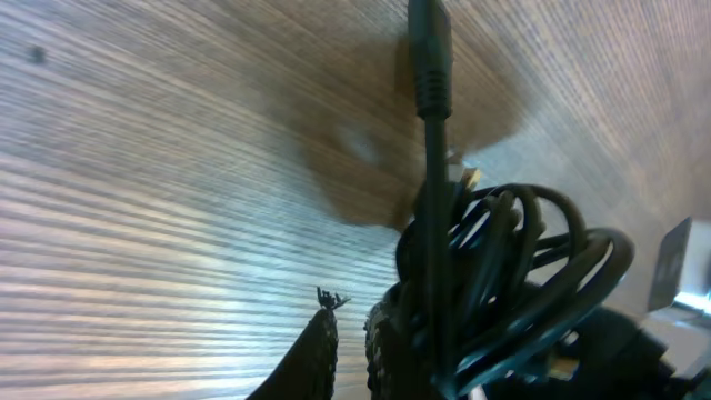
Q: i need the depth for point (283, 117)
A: Estimated at 13.4 centimeters.
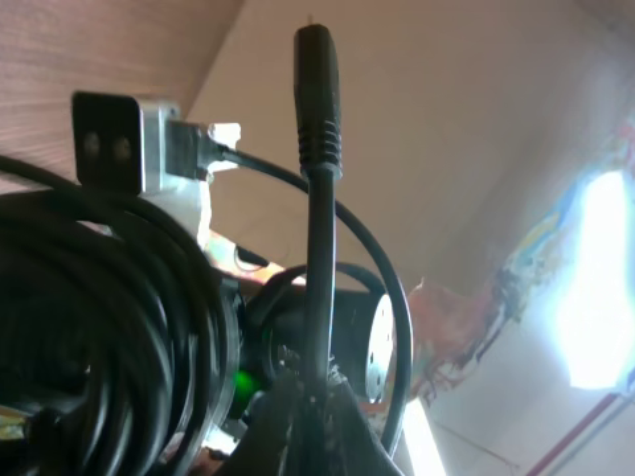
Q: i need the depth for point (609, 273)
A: Estimated at 230.1 centimeters.
